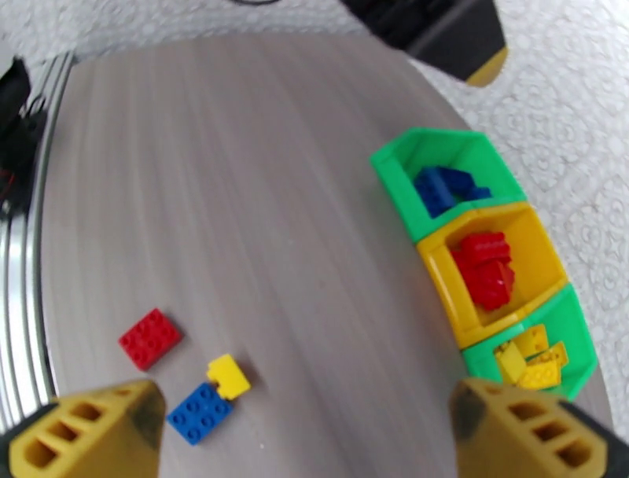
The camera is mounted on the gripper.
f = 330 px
Input: In its own camera frame, must the tool tip rise or drop to point straight at the blue brick @ (199,413)?
Output: Needs to go down.
Input: how far do I still have to push forward to be even with the red brick @ (152,338)
Output: I'd say 116 mm.
Input: How far does the yellow brick @ (228,376) sit from the gripper fingertips?
Output: 160 mm away.
Input: Let me know the depth of the blue brick @ (199,413).
Output: It's 216 mm away.
Input: Figure out whether the blue brick @ (199,413) lies left or right of the hand.
Output: My answer: left.
Input: need to line the fingers up with the red brick @ (152,338), which way, left or right?
Output: Confirmed: left.
